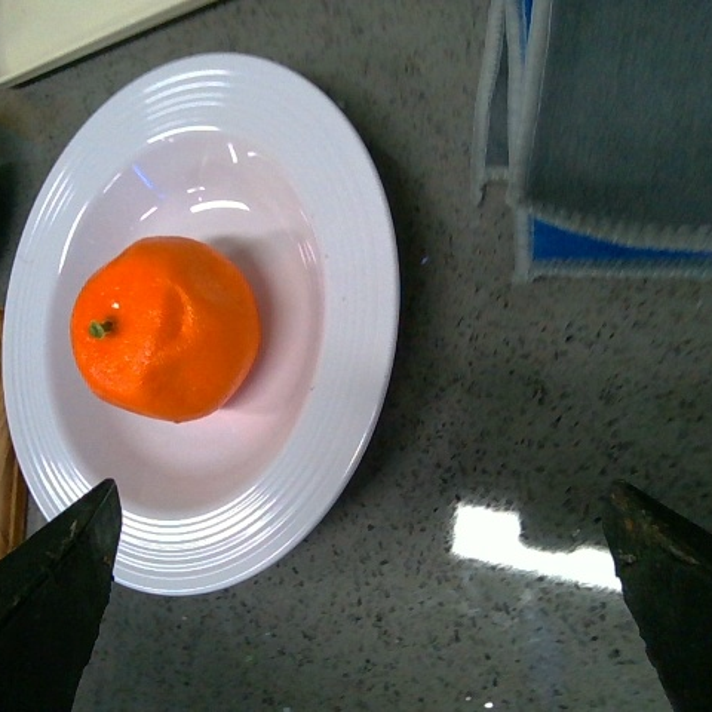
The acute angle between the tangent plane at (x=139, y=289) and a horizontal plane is 12°.
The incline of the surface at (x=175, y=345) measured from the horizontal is 45°.
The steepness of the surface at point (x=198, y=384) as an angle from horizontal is 68°.
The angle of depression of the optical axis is 61°.
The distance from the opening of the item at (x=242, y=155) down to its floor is 1.2 in.
